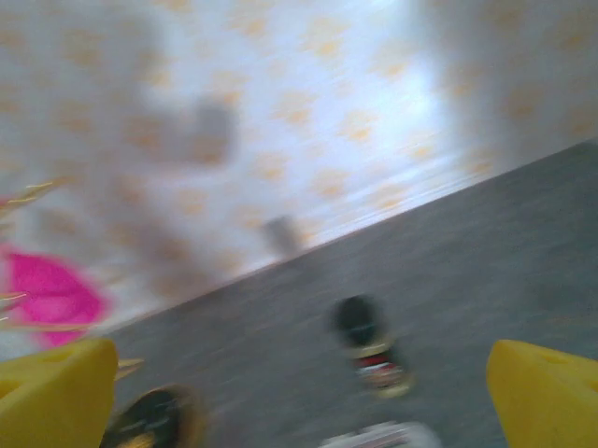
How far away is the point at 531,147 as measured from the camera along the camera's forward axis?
53.0 centimetres

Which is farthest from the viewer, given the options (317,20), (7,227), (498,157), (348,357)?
(7,227)

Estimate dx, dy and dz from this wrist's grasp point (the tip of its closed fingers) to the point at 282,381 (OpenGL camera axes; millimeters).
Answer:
(-24, -150, -327)

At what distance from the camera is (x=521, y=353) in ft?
0.268

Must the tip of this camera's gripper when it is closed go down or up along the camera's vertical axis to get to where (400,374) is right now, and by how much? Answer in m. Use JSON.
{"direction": "down", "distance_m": 0.110}

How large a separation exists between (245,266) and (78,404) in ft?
1.856

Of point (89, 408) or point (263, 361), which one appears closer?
point (89, 408)

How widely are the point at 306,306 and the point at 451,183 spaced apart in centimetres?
29.1

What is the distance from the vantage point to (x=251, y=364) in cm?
46.2

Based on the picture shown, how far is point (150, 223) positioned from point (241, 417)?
34.1cm

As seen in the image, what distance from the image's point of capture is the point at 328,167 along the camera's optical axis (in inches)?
21.58

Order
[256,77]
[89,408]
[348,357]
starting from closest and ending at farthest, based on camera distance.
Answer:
1. [89,408]
2. [348,357]
3. [256,77]

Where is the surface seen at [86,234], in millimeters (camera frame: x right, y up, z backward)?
(-362, -23, -607)

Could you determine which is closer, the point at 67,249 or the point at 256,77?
the point at 256,77

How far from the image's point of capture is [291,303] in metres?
0.523

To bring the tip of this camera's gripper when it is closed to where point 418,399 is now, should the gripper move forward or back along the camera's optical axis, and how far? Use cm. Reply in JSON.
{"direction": "forward", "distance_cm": 24.3}

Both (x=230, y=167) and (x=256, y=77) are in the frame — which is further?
(x=230, y=167)

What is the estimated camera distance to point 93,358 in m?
0.084

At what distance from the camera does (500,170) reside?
549 millimetres

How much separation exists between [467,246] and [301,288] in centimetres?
23.5

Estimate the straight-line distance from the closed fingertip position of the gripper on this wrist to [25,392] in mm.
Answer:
58

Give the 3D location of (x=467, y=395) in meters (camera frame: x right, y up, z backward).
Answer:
(0.146, -0.154, -0.320)

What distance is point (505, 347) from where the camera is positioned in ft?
0.285

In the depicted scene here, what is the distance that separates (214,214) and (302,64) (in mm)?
265

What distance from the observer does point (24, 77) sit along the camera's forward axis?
480mm

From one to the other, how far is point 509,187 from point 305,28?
1.168 feet

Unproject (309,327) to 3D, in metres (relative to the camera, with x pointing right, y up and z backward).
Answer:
(0.009, -0.137, -0.471)
